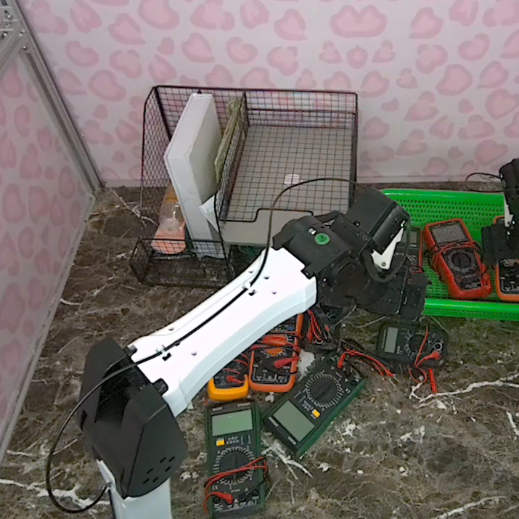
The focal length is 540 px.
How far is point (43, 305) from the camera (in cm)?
107.8
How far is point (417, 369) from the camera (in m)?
0.924
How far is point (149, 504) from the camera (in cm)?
55.9
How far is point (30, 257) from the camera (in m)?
1.042
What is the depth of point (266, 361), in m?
0.913
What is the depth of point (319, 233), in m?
0.569
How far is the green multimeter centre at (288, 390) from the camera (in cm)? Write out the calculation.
Opposite edges: (271, 415), (305, 366)
Real size ~ 9.8 cm
Size in the image = sqrt((305 - 271)**2 + (415 - 366)**2) = 60 px
Distance from the camera = focal length * real size / size in the image = 540 * 9.8 / 60 = 88.2 cm
